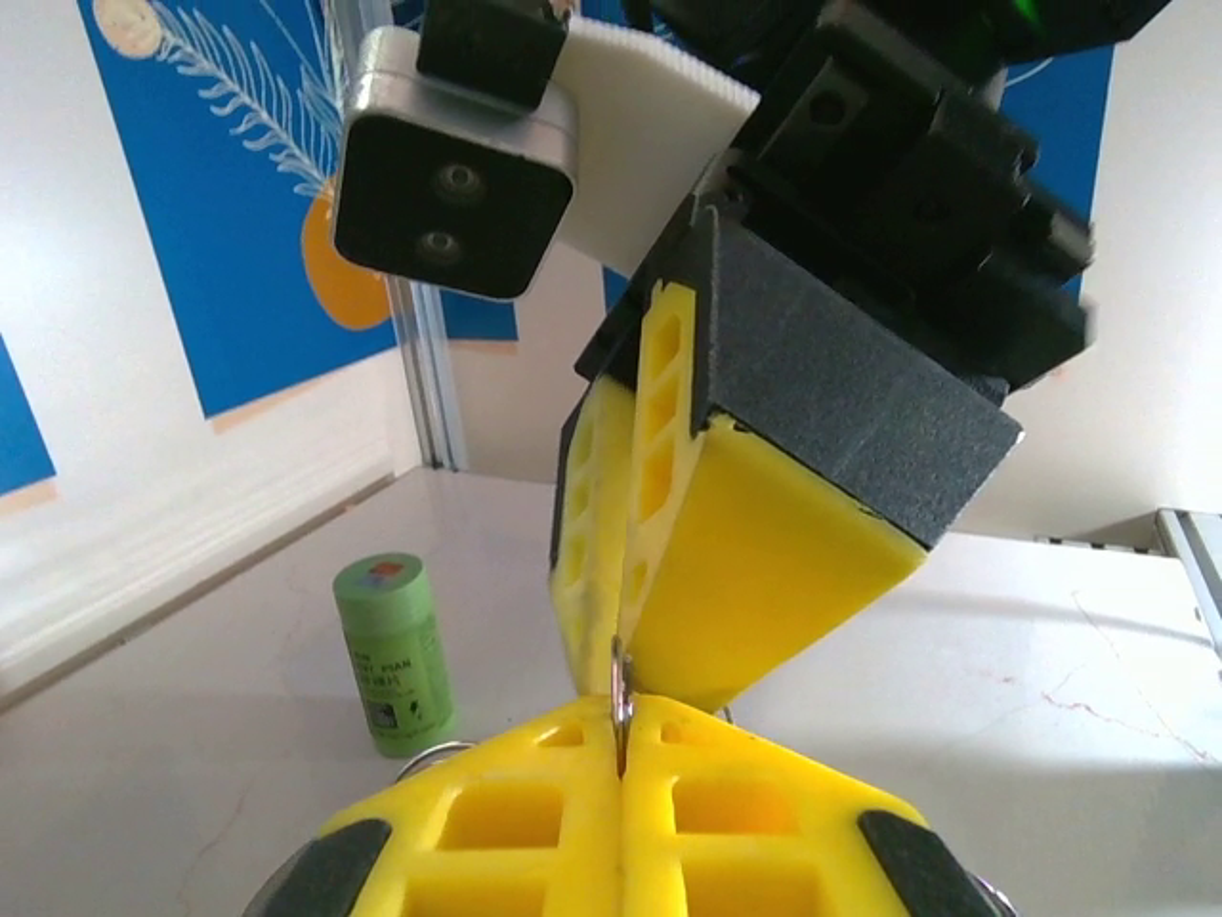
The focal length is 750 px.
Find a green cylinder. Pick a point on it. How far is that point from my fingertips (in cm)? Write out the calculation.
Where the fingertips would meet: pixel (624, 737), depth ~ 9.4 cm
Green cylinder: pixel (384, 593), depth ~ 39.0 cm
Ahead = object depth - fingertip depth = 39.0 - 9.4 = 29.6 cm
Right of the fingertips ~ -12.0 cm
Down from the fingertips ~ 3.6 cm
Straight-line distance = sqrt(ahead**2 + right**2 + down**2) = sqrt(29.6**2 + (-12.0)**2 + 3.6**2) = 32.1 cm
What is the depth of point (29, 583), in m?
0.54
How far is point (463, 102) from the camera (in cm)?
12.8
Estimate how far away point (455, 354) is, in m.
0.87
